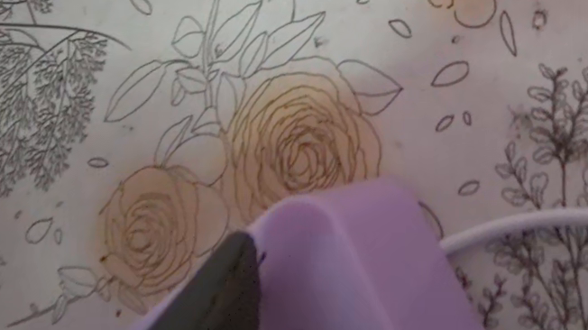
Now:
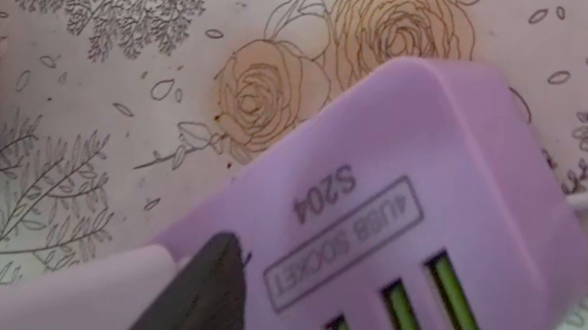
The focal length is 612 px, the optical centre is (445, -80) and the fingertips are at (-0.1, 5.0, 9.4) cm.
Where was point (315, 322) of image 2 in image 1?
out of view
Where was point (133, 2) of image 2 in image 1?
[3, 131]
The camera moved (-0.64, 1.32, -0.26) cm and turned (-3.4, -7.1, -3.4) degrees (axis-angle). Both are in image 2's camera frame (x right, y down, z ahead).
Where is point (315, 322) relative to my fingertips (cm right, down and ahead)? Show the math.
Match in image 1: out of view, so can't triangulate
Depth by eye ≈ 10.0 cm
Right of the camera ≈ -2.1 cm
Down from the camera ≈ 6.2 cm
Offset = (right, down, depth) - fingertips = (-2.1, 6.2, 10.0) - (-0.1, 5.0, 9.4) = (-2.0, 1.2, 0.6) cm
Is that point where the fingertips would close? maybe
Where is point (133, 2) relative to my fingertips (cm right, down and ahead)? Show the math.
Match in image 1: (3, 131)
Lens distortion: small, but non-square pixels can throw off triangulation
Depth by eye ≈ 18.0 cm
Right of the camera ≈ -9.2 cm
Down from the camera ≈ 2.2 cm
Offset = (right, down, depth) - fingertips = (-9.2, 2.2, 18.0) - (-0.1, 5.0, 9.4) = (-9.1, -2.8, 8.6) cm
Is that point where the fingertips would close? no
